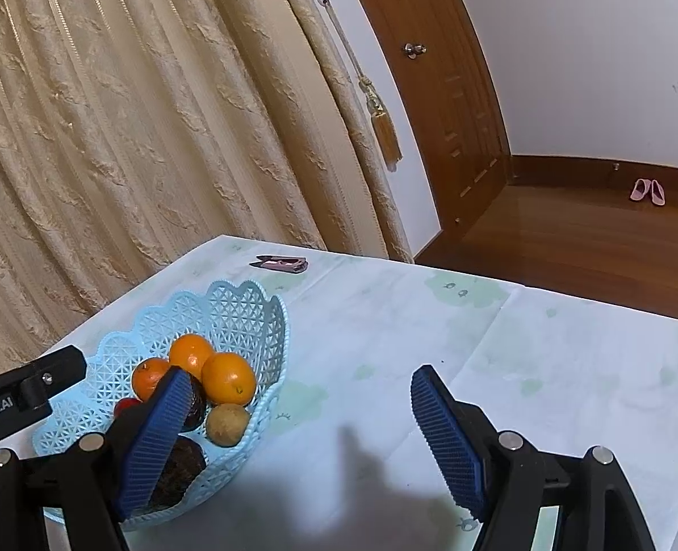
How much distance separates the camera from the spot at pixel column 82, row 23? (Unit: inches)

Approximately 18.7 in.

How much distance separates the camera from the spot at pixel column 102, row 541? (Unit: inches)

Approximately 1.4 in.

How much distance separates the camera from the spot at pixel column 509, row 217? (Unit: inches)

Approximately 69.5 in.

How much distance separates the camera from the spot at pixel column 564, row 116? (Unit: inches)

Approximately 63.9 in.

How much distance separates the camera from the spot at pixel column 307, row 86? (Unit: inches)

Approximately 31.2 in.

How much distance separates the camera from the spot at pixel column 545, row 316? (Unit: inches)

Approximately 7.6 in.

